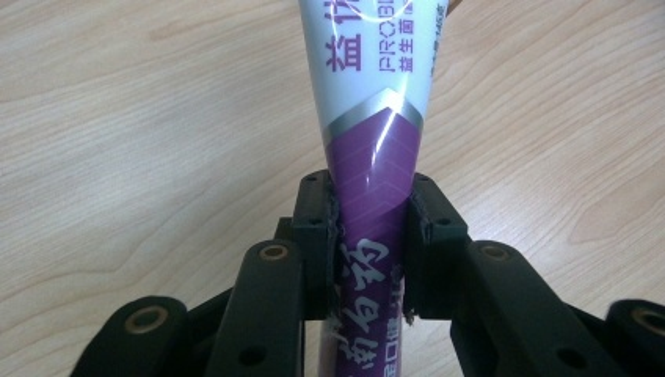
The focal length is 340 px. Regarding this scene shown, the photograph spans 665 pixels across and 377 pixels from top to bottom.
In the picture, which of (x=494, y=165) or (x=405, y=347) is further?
(x=494, y=165)

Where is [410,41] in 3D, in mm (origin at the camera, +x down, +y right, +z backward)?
(-30, 16, -69)

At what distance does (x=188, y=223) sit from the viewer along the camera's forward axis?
181 millimetres

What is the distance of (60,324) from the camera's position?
6.51 inches

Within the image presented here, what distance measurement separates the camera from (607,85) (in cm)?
23.1

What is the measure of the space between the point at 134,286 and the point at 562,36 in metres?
0.31

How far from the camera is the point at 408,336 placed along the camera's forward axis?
18.8 centimetres

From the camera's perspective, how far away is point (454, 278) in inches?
3.06

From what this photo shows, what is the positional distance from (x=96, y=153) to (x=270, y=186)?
0.09m

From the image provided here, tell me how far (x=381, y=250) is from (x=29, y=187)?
0.624 feet

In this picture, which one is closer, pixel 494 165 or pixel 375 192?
pixel 375 192

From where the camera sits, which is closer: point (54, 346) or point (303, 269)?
point (303, 269)

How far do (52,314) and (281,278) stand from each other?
16.9 cm

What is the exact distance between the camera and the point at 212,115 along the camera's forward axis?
192 millimetres

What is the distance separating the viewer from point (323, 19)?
68mm

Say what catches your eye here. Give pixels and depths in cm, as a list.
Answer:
- white-and-purple squeezable plastic tube (369,118): 7.4 cm

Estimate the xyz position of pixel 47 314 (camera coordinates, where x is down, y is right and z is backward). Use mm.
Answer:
(62, -139, -165)

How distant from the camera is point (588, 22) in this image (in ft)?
0.78
